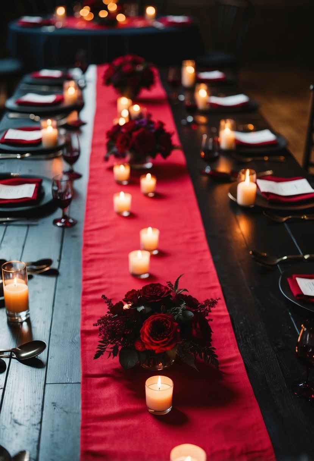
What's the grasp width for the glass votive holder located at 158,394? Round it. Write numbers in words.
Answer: Six centimetres.
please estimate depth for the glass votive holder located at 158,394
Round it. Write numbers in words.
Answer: One hundred seventy-three centimetres.
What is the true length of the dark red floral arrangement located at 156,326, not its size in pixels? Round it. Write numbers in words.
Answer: Twenty-five centimetres.
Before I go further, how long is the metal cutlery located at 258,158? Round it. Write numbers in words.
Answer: Eighteen centimetres.
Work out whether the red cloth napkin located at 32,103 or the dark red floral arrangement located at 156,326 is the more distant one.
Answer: The red cloth napkin.
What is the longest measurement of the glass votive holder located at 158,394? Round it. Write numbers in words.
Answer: Eight centimetres.
